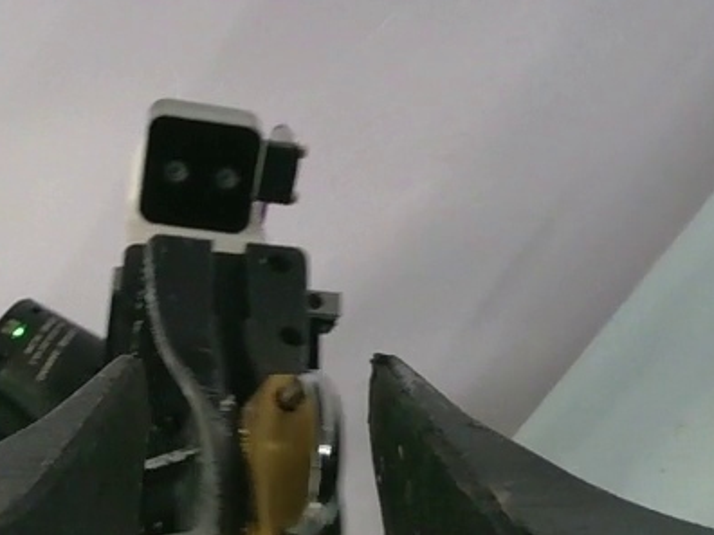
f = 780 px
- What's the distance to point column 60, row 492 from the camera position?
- Roughly 3.2 in
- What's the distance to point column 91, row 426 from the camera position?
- Roughly 3.9 in
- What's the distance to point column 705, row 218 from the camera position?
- Roughly 29.2 in
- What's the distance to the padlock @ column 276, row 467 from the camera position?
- Roughly 5.8 in
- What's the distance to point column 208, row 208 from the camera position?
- Roughly 10.9 in
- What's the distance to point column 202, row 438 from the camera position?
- Roughly 6.8 in
